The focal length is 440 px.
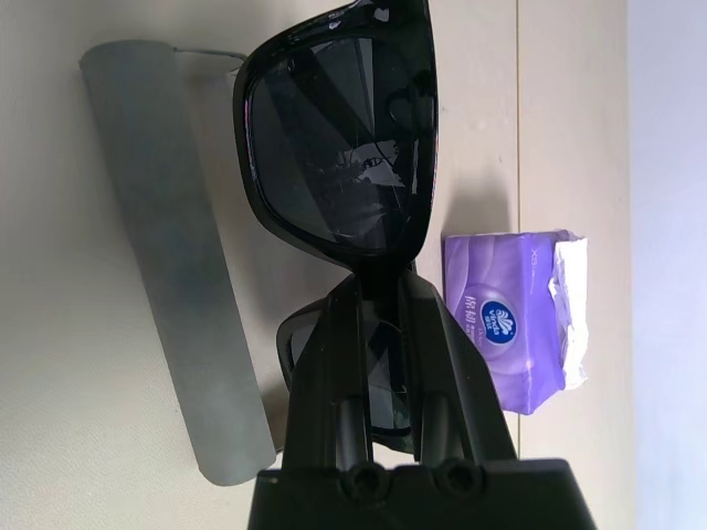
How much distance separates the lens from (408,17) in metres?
0.095

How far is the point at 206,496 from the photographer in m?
0.178

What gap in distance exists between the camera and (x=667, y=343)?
0.861 metres

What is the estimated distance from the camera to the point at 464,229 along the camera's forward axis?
34.5cm

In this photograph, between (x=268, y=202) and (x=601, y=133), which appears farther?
(x=601, y=133)

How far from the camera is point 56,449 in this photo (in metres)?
0.141

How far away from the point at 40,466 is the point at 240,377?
0.221 feet

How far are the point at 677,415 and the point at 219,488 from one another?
100.0 centimetres

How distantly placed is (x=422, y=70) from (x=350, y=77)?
1.7 centimetres

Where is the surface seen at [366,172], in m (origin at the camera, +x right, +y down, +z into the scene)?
(0.004, -0.023, 0.109)

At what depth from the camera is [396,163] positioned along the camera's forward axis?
0.106 metres

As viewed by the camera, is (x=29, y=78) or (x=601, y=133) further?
(x=601, y=133)

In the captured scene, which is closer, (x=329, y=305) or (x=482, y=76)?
(x=329, y=305)

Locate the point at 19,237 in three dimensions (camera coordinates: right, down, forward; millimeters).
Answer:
(-104, -8, 136)

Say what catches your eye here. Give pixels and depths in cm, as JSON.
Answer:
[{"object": "black sunglasses", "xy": [337, 131], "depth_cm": 10.8}]

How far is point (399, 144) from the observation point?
105 millimetres

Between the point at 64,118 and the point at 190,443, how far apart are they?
0.427 ft

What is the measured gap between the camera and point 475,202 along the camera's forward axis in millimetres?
360
